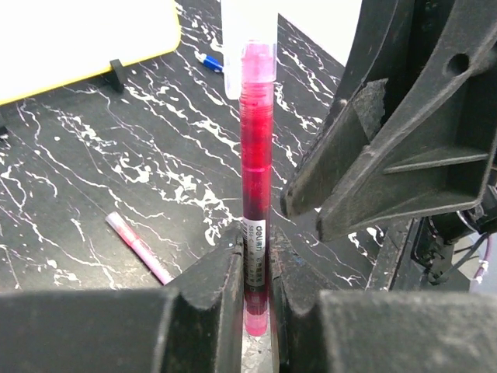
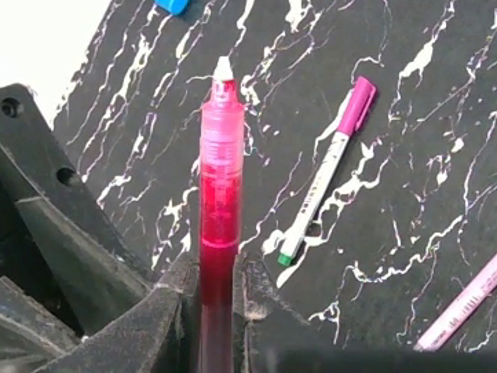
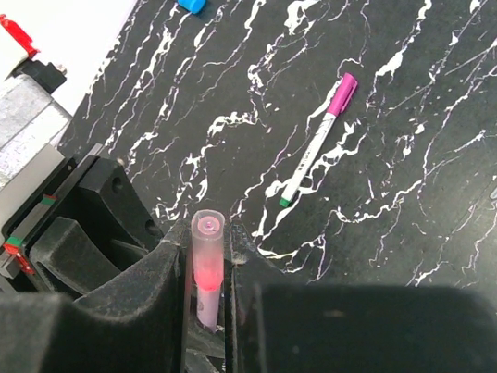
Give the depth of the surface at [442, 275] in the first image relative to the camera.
I'd say 50.7 cm.
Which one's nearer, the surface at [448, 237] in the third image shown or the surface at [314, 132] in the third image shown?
It's the surface at [448, 237] in the third image shown.
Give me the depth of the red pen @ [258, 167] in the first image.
10.3 cm.
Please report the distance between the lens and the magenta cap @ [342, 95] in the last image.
Depth: 38.5 cm.
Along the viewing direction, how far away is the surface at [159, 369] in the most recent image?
7.1 cm, roughly.
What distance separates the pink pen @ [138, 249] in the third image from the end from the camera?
Looks like 35.1 cm.
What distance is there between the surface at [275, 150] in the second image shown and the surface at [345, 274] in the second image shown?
Straight line: 11.5 cm.
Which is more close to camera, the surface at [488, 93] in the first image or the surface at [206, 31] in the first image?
The surface at [488, 93] in the first image, it seems.
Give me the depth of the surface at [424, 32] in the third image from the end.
Maybe 14.6 cm.
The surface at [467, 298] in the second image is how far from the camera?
33.5 cm.
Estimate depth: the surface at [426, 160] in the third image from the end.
Roughly 12.8 cm.
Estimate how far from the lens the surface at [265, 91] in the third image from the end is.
It's about 9.2 cm away.
